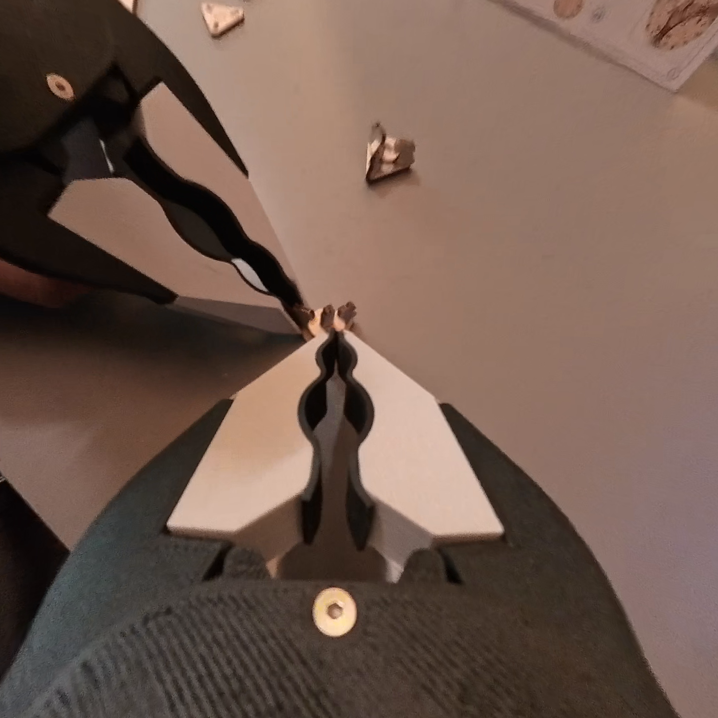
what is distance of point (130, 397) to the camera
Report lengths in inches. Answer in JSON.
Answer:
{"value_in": 6.3}
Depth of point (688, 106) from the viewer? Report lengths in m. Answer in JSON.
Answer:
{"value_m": 0.269}
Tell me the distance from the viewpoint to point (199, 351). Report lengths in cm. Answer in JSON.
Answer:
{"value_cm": 17.0}
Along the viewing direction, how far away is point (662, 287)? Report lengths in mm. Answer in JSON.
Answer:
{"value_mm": 215}
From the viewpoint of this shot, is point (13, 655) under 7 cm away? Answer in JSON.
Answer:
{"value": false}
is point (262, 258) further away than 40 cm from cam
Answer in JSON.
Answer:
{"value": false}
